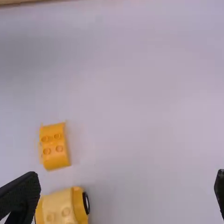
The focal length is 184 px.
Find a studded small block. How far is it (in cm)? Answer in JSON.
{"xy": [55, 145], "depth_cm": 24.0}
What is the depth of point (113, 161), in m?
0.26
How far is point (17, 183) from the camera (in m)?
0.08
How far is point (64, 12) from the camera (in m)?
0.32
